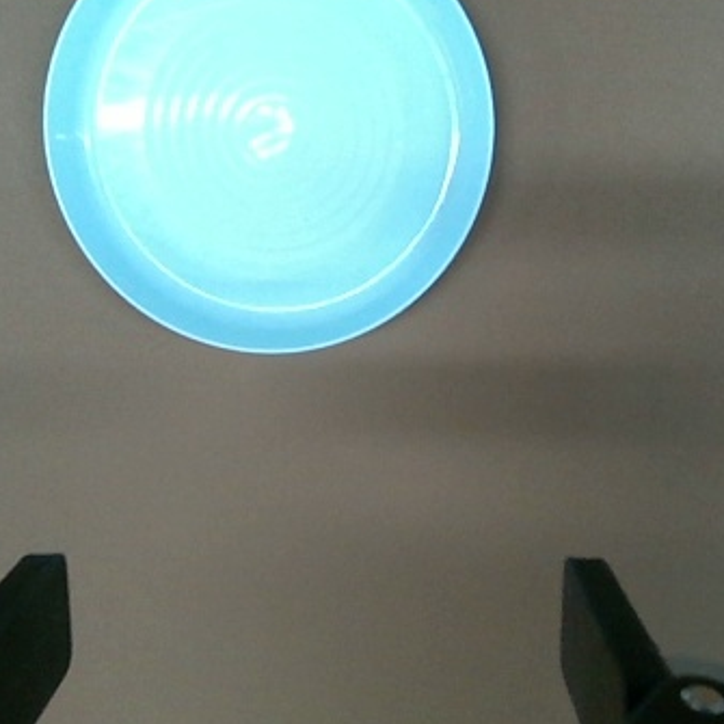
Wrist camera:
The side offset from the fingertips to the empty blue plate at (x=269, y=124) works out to 3.2 centimeters left.
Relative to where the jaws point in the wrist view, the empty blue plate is 11.4 centimeters up.
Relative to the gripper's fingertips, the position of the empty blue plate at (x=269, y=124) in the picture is higher.
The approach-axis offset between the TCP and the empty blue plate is 20.3 centimeters.
